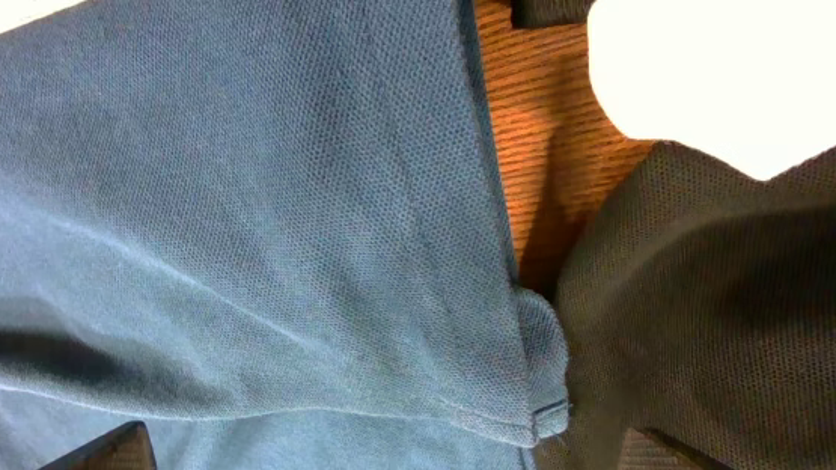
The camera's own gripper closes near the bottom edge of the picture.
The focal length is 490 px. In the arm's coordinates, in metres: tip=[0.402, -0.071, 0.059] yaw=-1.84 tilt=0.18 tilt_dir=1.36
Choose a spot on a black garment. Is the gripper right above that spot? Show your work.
Black garment: at (722, 291)
Going straight down, the gripper lands at: (431, 311)
Offset right in the picture ≈ 0.066 m
Offset up in the picture ≈ 0.023 m
Picture right, in the arm's axes = (cos(yaw), sin(yaw)) = (cos(-1.84), sin(-1.84)) = (-0.266, -0.964)
Picture up, in the arm's axes = (-sin(yaw), cos(yaw)) = (0.964, -0.266)
Move = offset right × picture right + offset up × picture up = 0.066 × (-0.266, -0.964) + 0.023 × (0.964, -0.266) = (0.005, -0.070) m
Goal = tip + move = (0.402, -0.071) + (0.005, -0.070) = (0.407, -0.141) m
Distance to move = √(0.005² + (-0.070)²) = 0.070 m
Lined up (within 0.02 m)? 0.070 ≥ 0.02, so no
